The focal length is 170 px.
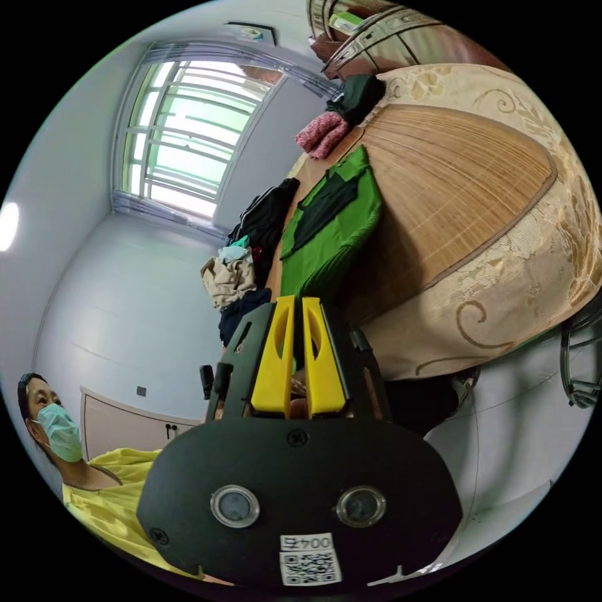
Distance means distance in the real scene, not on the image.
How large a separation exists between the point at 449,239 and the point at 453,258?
0.100 ft

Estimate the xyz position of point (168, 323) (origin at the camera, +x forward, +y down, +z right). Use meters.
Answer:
(1.725, 0.221, -1.586)

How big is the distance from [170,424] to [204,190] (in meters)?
3.00

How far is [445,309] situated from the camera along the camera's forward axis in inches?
7.02

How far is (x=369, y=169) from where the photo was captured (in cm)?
37.4

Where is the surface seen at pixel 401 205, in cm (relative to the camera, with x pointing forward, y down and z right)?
(27.1, -19.0, 19.3)

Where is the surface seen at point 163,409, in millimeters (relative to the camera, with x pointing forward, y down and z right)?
(1301, 1097, -1451)

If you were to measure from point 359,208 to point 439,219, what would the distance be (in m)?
0.21

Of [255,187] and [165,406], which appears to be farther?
[255,187]

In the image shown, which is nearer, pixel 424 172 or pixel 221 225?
pixel 424 172

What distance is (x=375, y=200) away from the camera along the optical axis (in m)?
0.32

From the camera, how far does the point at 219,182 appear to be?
1934 millimetres

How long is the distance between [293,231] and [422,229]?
22.22 inches

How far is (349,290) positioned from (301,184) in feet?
2.75

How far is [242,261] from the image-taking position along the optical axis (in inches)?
34.29

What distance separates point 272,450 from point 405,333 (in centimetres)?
24.6

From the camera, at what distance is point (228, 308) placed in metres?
1.01

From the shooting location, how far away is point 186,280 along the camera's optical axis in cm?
207.1

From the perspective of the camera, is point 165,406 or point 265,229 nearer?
point 265,229

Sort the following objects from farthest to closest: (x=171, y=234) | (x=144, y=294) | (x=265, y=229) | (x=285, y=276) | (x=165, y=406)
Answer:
(x=171, y=234)
(x=144, y=294)
(x=165, y=406)
(x=265, y=229)
(x=285, y=276)

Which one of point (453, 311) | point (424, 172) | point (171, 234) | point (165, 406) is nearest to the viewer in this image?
point (453, 311)

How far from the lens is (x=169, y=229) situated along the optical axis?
2.14 metres

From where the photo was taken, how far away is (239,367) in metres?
0.07
